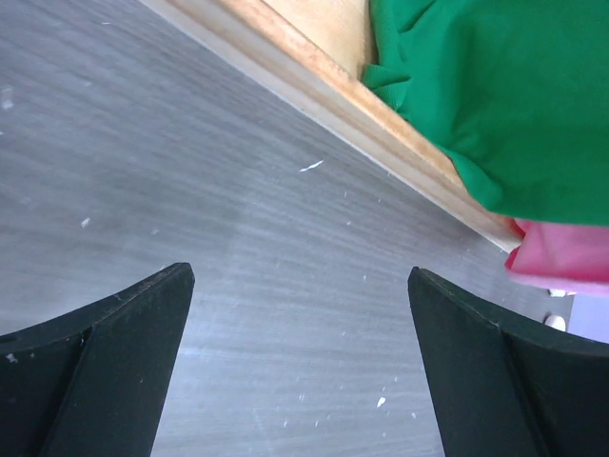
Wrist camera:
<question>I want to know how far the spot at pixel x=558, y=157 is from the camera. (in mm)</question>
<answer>274 mm</answer>
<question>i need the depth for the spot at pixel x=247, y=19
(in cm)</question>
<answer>19.2 cm</answer>
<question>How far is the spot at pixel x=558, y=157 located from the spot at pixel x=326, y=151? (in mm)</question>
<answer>172 mm</answer>
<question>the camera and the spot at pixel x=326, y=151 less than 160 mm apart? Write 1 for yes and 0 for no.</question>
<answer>0</answer>
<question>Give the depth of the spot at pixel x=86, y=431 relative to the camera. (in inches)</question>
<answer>3.1 in</answer>
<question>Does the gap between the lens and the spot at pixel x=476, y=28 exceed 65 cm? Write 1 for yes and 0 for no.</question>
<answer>0</answer>
